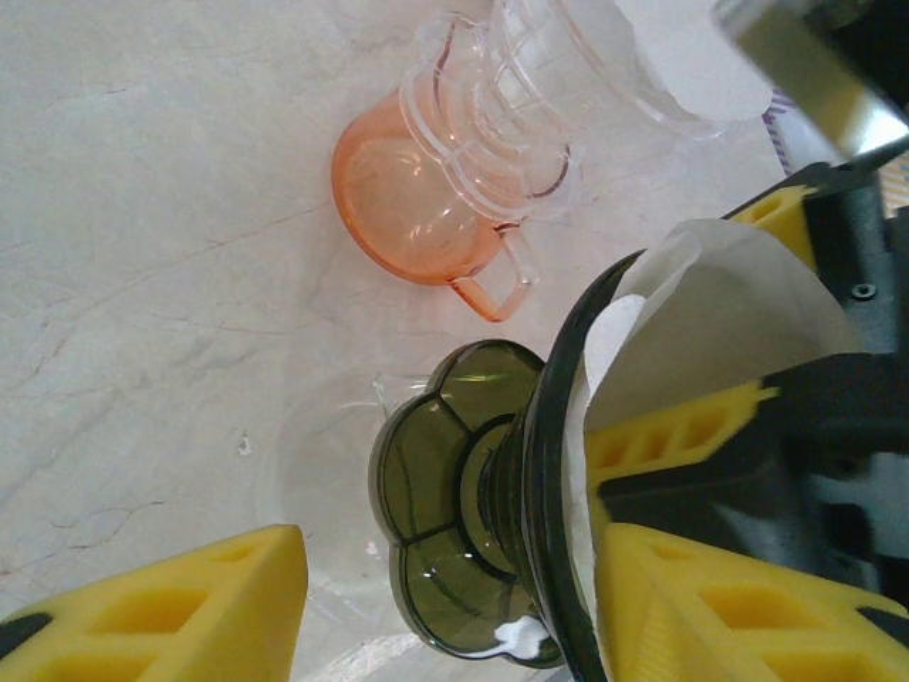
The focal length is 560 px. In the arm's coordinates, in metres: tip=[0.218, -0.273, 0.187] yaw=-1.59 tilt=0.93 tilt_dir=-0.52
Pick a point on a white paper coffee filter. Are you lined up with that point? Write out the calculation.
White paper coffee filter: pixel (710, 313)
Spot straight below the gripper: (227, 540)
Gap right in the picture ≈ 0.053 m
Gap up in the picture ≈ 0.047 m
Picture right, in the arm's axes = (cos(yaw), sin(yaw)) = (cos(-1.59), sin(-1.59)) = (-0.019, -1.000)
Picture up, in the arm's axes = (-sin(yaw), cos(yaw)) = (1.000, -0.019)
Move = gap right × picture right + gap up × picture up = 0.053 × (-0.019, -1.000) + 0.047 × (1.000, -0.019) = (0.046, -0.054) m
New position = tip + move = (0.218, -0.273) + (0.046, -0.054) = (0.264, -0.327) m
Length of the move = √(0.046² + (-0.054)²) = 0.071 m
Lined up (within 0.02 m)? 0.071 ≥ 0.02, so no
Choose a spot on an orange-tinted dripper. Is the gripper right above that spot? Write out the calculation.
Orange-tinted dripper: pixel (418, 191)
Spot straight below the gripper: (227, 540)
Gap right in the picture ≈ 0.078 m
Gap up in the picture ≈ 0.184 m
Picture right, in the arm's axes = (cos(yaw), sin(yaw)) = (cos(-1.59), sin(-1.59)) = (-0.019, -1.000)
Picture up, in the arm's axes = (-sin(yaw), cos(yaw)) = (1.000, -0.019)
Move = gap right × picture right + gap up × picture up = 0.078 × (-0.019, -1.000) + 0.184 × (1.000, -0.019) = (0.183, -0.081) m
New position = tip + move = (0.218, -0.273) + (0.183, -0.081) = (0.401, -0.354) m
Length of the move = √(0.183² + (-0.081)²) = 0.200 m
Lined up (within 0.02 m)? 0.200 ≥ 0.02, so no
